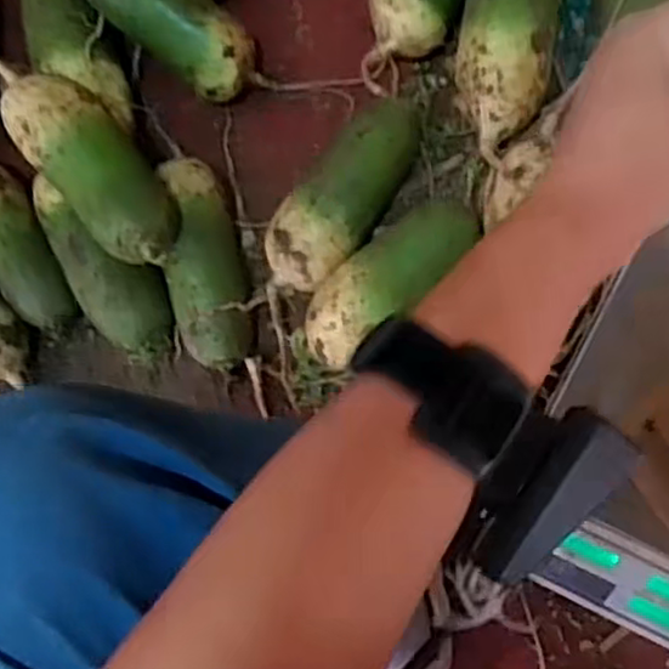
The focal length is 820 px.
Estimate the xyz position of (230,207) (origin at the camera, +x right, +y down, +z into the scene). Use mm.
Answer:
(-86, -104, 724)

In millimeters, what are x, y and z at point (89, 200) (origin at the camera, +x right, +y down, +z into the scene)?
(-179, -95, 641)

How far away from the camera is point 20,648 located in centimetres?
26.1

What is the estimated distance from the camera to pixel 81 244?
0.68 m

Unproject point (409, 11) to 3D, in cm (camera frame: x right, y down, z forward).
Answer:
(6.0, -24.4, 66.7)

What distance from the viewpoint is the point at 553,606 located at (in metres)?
0.64

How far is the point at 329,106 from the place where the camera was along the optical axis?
73.7 cm

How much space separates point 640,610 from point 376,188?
389mm

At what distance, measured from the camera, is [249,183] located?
738 mm

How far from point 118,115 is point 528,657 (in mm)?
548

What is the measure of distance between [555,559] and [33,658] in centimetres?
44.9

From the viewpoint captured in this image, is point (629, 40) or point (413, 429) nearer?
point (413, 429)

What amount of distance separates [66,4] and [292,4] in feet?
0.59

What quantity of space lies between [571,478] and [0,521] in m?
0.19

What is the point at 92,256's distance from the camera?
26.69 inches

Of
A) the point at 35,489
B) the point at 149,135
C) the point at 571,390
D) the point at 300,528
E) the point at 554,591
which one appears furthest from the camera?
the point at 149,135

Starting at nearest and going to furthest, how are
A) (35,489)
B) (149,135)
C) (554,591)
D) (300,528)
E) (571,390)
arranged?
(300,528) < (35,489) < (571,390) < (554,591) < (149,135)

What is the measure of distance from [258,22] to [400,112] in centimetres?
17.7

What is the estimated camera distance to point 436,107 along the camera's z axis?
2.339 ft

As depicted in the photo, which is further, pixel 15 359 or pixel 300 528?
pixel 15 359

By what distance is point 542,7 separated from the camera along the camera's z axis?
636mm

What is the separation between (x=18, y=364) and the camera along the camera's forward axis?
70.5cm

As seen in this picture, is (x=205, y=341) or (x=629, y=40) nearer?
(x=629, y=40)
